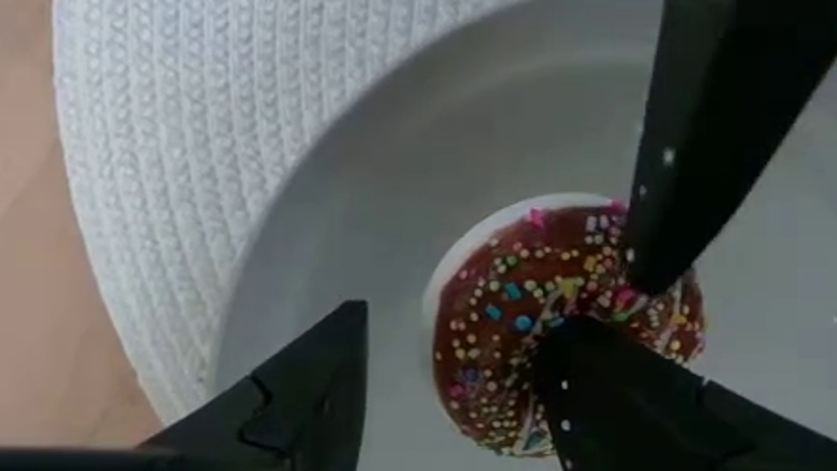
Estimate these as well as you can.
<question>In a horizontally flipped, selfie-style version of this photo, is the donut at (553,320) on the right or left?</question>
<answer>Left.</answer>
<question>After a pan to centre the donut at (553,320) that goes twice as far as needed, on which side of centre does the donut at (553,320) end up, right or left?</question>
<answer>Left.</answer>
